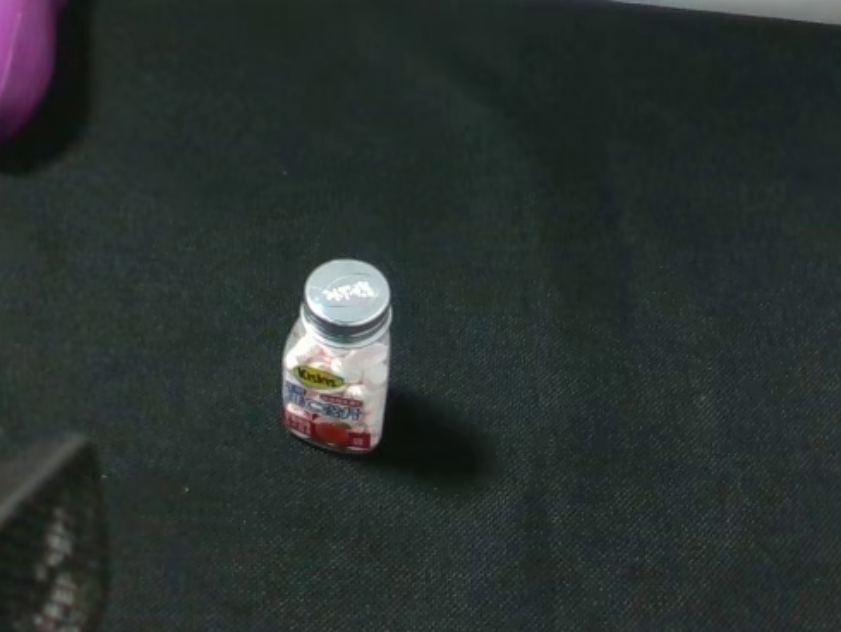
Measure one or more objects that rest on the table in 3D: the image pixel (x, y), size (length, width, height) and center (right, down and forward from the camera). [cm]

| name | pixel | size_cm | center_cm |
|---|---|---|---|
| small candy bottle | [337, 351] | [3.8, 3.1, 8.4] | [-3.1, 1.9, 40.2] |

